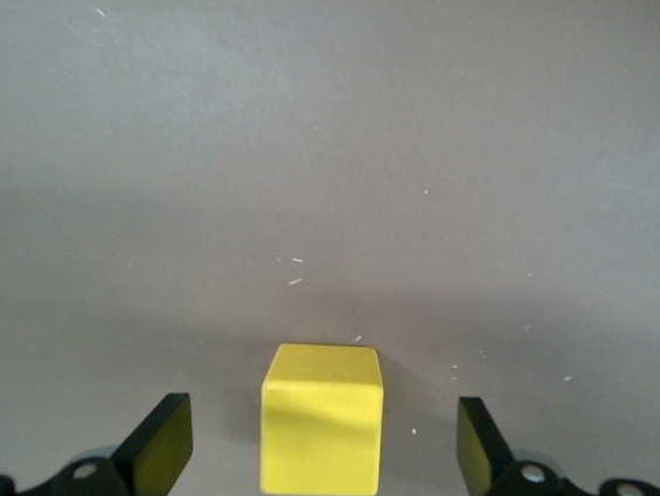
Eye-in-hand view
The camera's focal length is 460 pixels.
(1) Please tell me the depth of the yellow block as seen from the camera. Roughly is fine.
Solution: 18 centimeters
